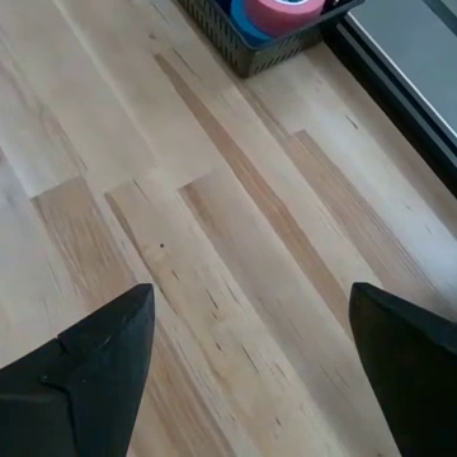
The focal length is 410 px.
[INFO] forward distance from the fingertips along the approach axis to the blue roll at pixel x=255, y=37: 25.3 cm
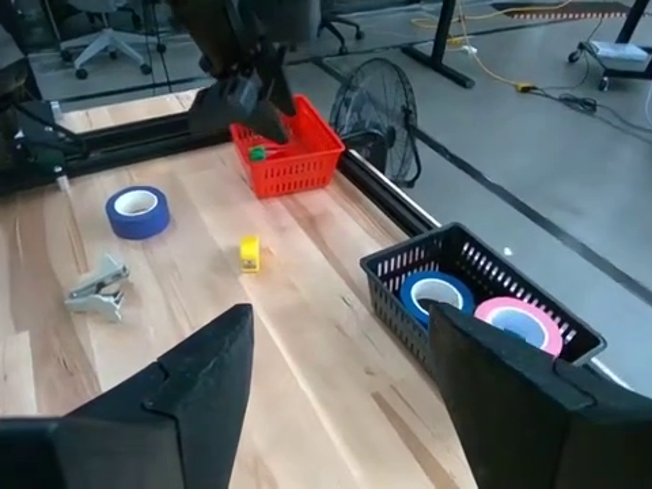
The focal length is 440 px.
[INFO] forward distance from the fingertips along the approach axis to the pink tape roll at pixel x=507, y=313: 19.7 cm
